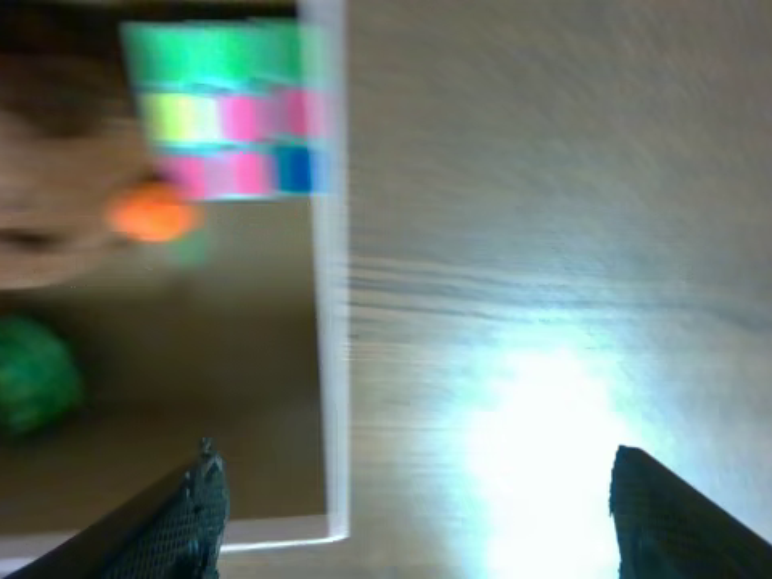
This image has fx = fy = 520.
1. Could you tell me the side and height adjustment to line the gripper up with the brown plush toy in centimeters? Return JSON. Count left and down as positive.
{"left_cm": 12.2, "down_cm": -4.2}
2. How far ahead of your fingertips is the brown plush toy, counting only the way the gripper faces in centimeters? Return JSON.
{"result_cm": 9.3}
